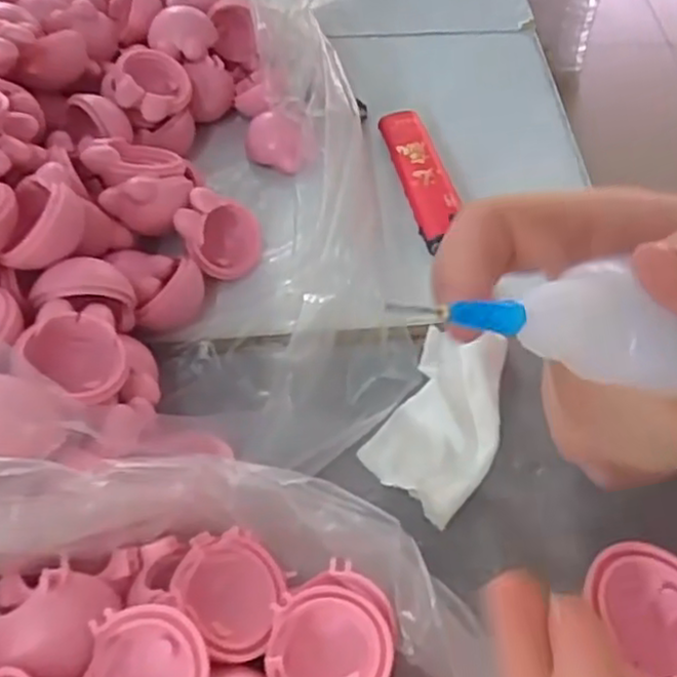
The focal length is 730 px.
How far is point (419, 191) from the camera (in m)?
0.30
